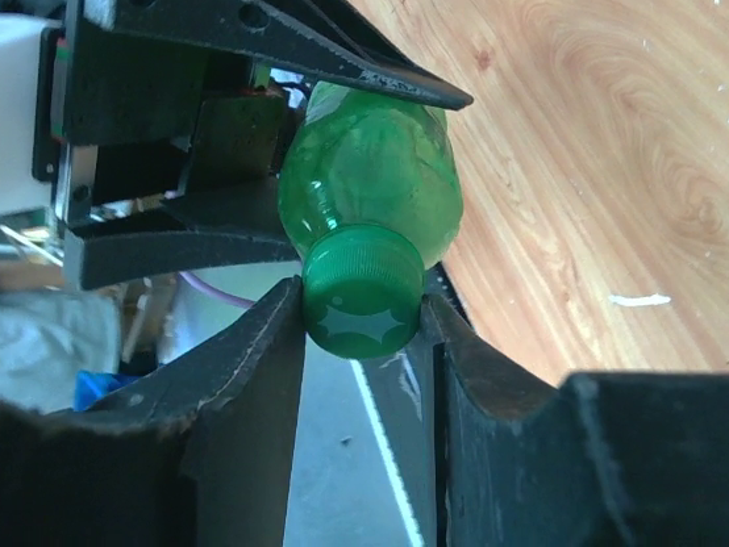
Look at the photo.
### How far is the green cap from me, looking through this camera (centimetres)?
The z-distance from the camera to the green cap is 13.0 centimetres.

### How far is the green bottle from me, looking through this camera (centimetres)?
The z-distance from the camera to the green bottle is 15.9 centimetres.

